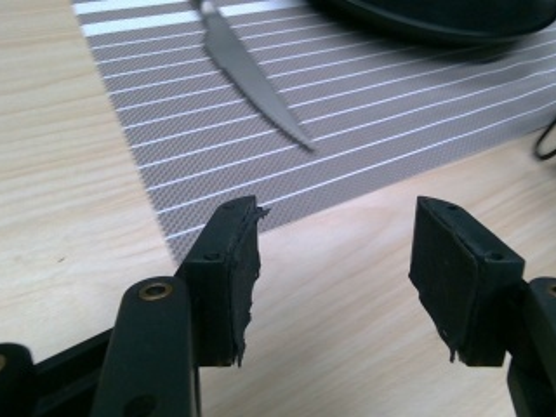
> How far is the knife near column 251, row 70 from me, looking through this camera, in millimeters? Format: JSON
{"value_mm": 211}
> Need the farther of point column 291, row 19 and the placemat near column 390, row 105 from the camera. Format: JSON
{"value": "point column 291, row 19"}
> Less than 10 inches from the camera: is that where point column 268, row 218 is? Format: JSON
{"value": true}
